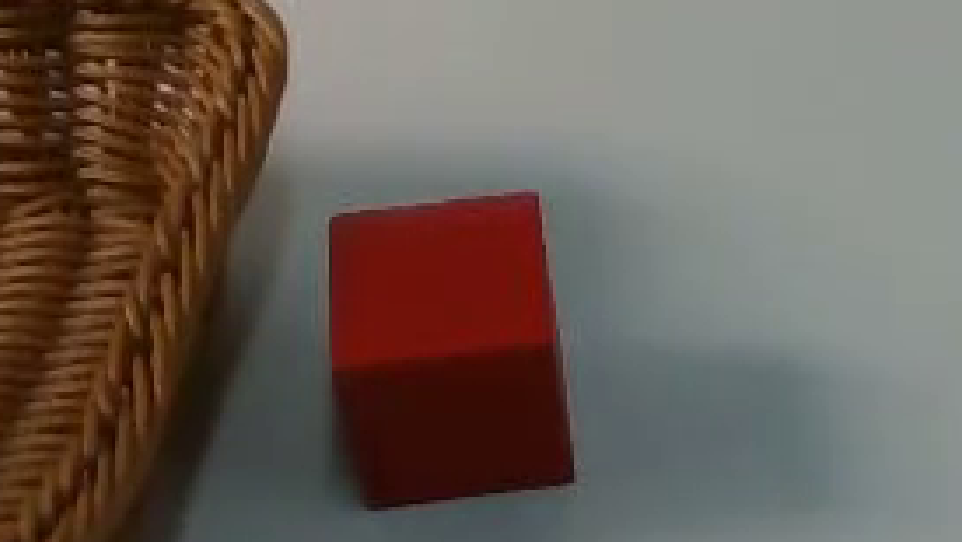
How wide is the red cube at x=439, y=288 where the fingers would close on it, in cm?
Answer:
about 4.8 centimeters
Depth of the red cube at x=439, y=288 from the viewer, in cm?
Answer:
about 47.1 centimeters
